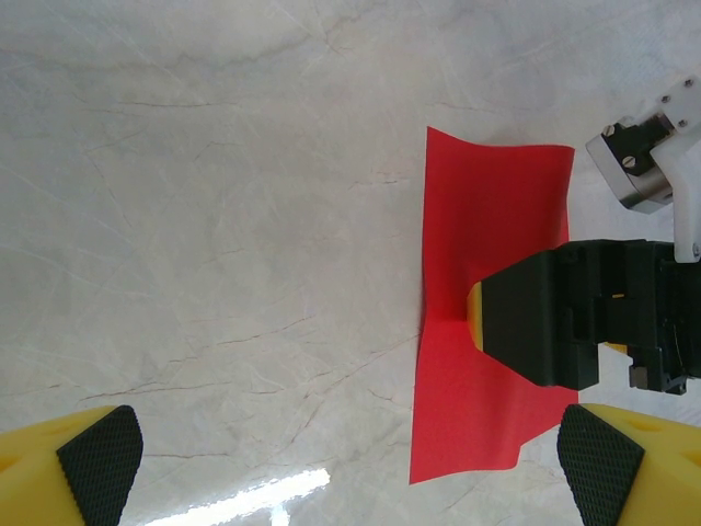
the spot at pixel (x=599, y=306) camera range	17.7 centimeters.
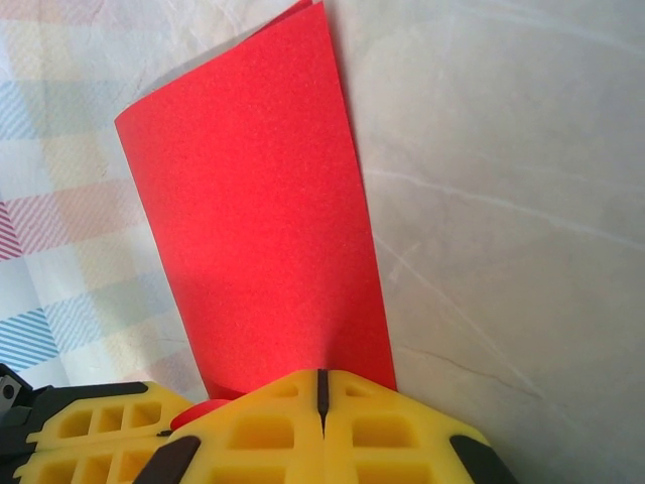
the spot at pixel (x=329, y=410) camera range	7.0 centimeters.
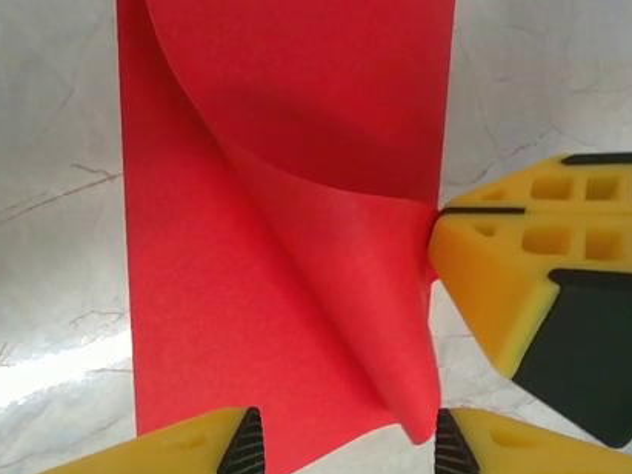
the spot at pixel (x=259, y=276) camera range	15.0 centimeters.
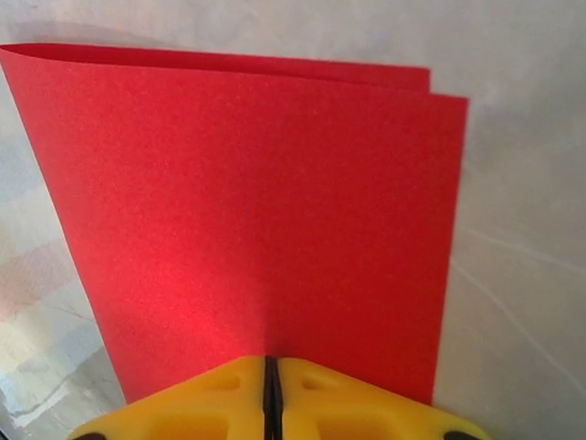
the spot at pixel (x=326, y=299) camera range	7.6 centimeters.
